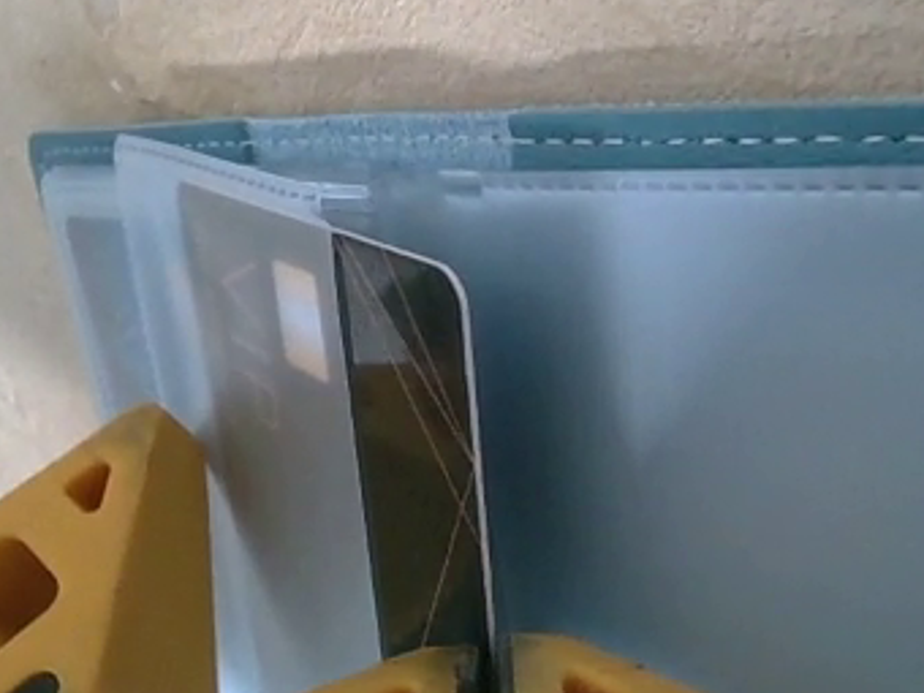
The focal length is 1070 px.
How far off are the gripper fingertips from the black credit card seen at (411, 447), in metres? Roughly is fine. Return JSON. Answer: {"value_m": 0.02}
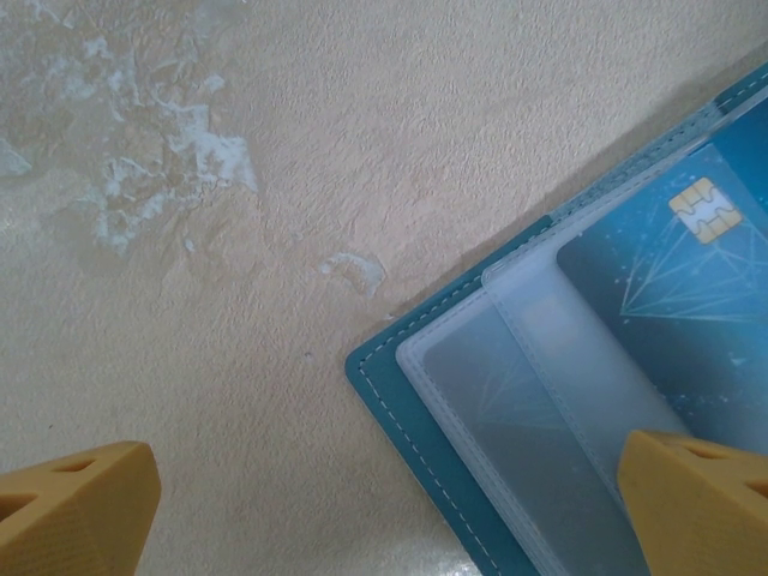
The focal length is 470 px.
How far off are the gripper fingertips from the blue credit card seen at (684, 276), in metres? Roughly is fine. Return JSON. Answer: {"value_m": 0.07}
